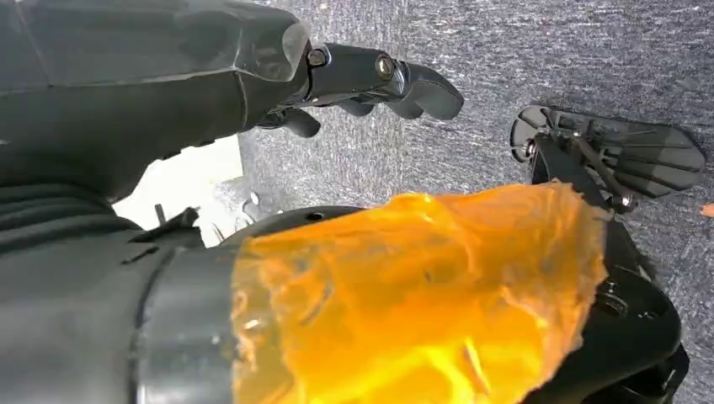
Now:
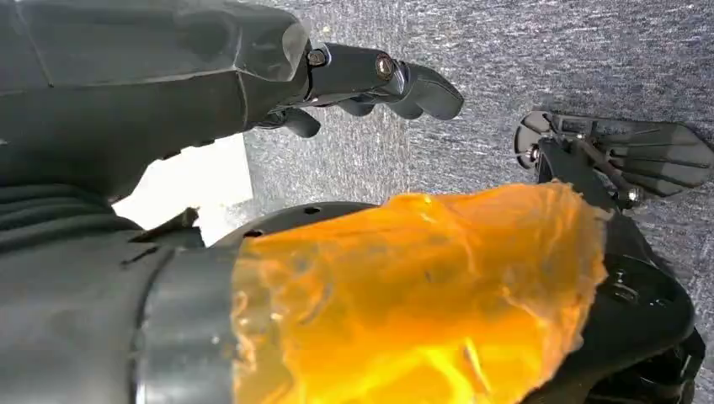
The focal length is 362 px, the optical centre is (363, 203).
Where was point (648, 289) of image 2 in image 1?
[637, 301]
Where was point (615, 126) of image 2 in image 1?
[611, 125]
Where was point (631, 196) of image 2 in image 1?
[625, 202]
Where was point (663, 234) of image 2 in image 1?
[648, 233]
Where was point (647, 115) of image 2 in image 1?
[644, 116]
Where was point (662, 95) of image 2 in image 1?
[659, 97]
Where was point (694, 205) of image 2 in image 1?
[680, 207]
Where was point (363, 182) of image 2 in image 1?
[356, 166]
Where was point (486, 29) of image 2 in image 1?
[489, 17]
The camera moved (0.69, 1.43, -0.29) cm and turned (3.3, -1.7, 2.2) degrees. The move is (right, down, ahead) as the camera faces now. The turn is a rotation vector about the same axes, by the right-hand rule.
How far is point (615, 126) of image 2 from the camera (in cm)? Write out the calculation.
In image 1: (611, 125)
Lens distortion: small
Without the rotation = (611, 125) rotated by (-3.3, 1.7, -2.2) degrees = (621, 135)
Parallax in y = 135 - 126 = 9 px, too small to triangulate
Depth by eye ≈ 51.6 cm
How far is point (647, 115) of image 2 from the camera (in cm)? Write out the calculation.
In image 1: (644, 116)
Lens distortion: small
Without the rotation = (644, 116) rotated by (-3.3, 1.7, -2.2) degrees = (655, 125)
Parallax in y = 125 - 115 = 10 px
Pixels from centre = 125 - 203 = -78 px
Depth = (focal length * move down - pixels from centre * move ahead) / parallax = (362 * 1.43 - (-78) * (-0.29)) / 10 = (517.66 - 22.62) / 10 = 495.04 / 10 = 49.5 cm
